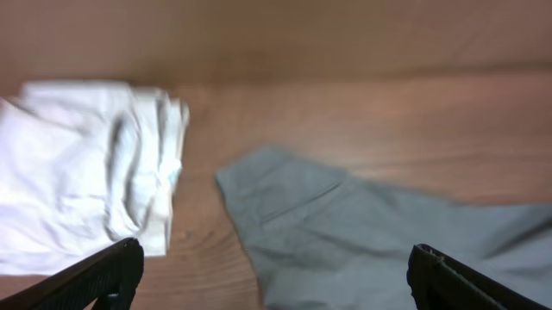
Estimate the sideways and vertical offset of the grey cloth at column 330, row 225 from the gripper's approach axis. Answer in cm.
It's 8.2 centimetres to the right and 21.1 centimetres down in the gripper's frame.

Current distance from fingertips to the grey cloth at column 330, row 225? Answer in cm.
Around 35.0 centimetres, I'd say.

